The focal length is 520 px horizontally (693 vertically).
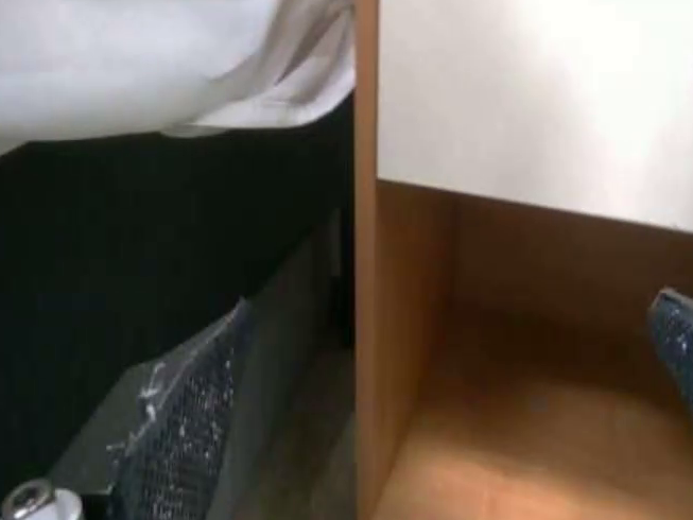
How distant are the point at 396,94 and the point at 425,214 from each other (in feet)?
0.527

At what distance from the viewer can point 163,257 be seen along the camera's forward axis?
0.325m

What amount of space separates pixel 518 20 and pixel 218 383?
0.711ft

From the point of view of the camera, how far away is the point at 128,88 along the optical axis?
8.63 inches

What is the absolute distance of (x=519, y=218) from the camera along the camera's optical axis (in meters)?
0.591

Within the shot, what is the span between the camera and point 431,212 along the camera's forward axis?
47.3 cm

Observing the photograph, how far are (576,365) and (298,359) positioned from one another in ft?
1.025

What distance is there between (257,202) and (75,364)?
163 millimetres

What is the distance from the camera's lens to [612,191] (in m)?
0.262

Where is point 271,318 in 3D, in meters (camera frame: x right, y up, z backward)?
(-0.074, -0.045, -0.532)

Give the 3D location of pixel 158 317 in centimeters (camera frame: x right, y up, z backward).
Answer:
(-11.3, -2.7, -33.0)

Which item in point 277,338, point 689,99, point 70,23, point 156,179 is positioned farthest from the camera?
point 277,338

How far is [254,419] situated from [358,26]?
33.3 cm

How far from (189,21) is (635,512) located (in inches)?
16.43

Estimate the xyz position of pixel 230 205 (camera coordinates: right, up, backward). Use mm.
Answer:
(-80, 28, -376)

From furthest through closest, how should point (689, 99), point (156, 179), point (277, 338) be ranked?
point (277, 338), point (156, 179), point (689, 99)

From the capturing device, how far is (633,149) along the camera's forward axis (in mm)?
253

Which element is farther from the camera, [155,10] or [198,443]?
[155,10]

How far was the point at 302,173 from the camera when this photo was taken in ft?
1.584

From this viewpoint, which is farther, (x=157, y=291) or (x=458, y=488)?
(x=458, y=488)

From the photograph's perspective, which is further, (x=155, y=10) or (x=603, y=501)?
(x=603, y=501)

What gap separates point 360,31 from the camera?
0.294 metres

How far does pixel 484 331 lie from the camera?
1.940 ft
